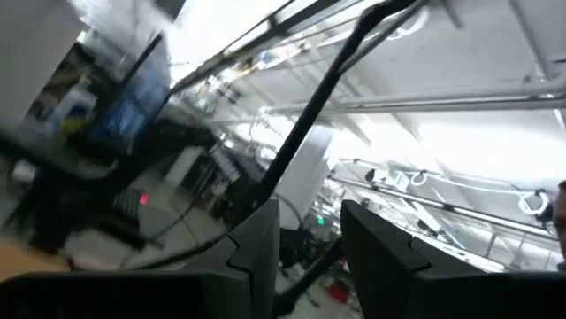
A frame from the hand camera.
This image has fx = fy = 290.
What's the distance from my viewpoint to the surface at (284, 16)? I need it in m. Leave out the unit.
2.231
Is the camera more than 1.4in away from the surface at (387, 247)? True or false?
true
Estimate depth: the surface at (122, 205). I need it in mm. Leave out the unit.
1068
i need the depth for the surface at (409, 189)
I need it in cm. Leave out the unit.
428.2
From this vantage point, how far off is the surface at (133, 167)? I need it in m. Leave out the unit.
0.636
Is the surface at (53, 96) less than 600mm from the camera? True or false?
false
